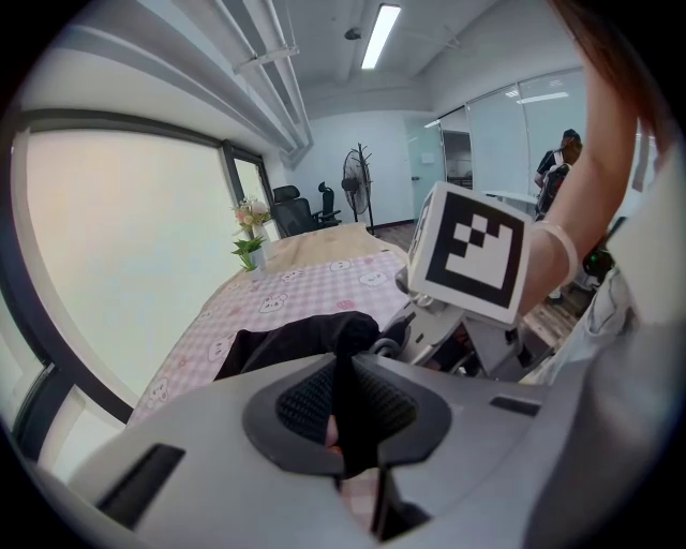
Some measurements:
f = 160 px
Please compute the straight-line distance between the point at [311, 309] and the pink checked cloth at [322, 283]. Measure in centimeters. 11.8 cm.
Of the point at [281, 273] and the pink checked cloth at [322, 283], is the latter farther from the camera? Nope.
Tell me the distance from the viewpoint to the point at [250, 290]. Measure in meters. 0.548 m.
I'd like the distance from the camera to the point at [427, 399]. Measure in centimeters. 4.9 cm.
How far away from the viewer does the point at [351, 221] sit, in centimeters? 336.6 cm.
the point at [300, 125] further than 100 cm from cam Yep.
